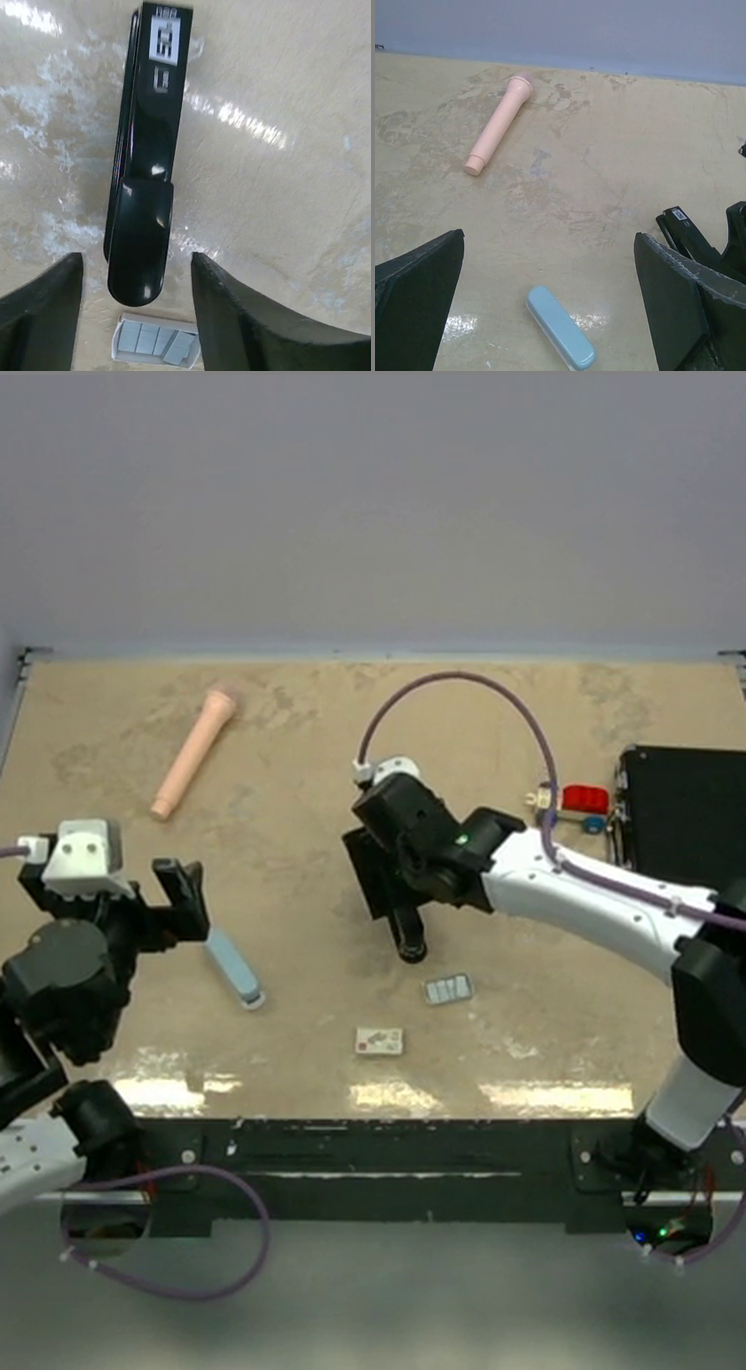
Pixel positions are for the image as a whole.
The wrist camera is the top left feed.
distance from fingertips to the black stapler at [146, 161] in centimeters? A rough figure will do. 5
